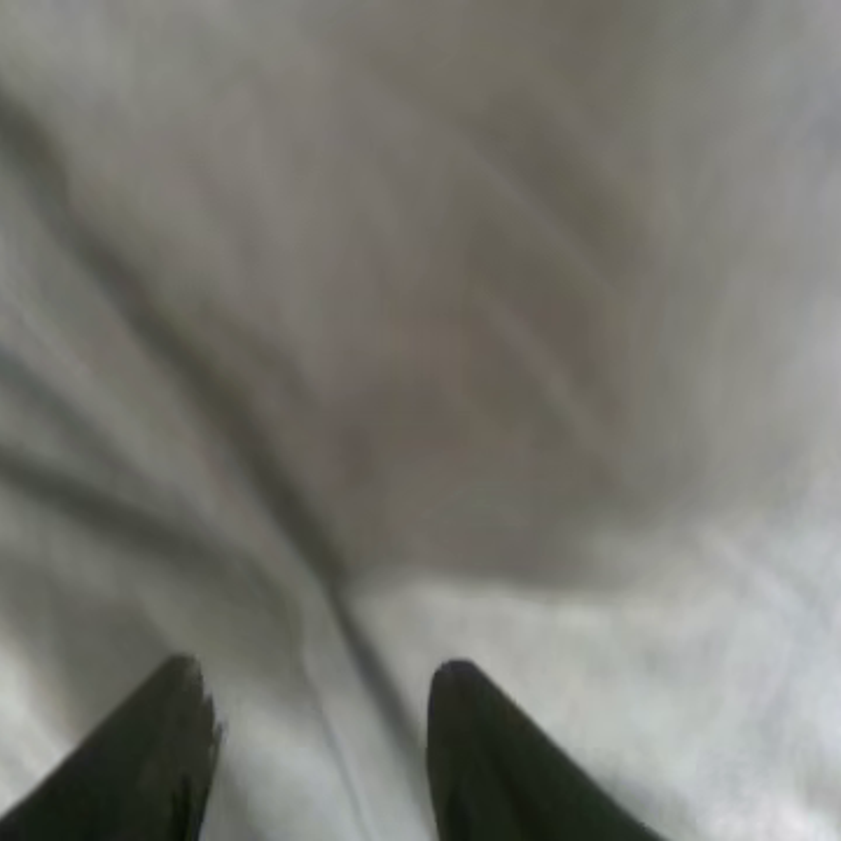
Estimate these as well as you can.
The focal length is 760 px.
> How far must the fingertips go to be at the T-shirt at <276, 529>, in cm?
approx 3.0 cm
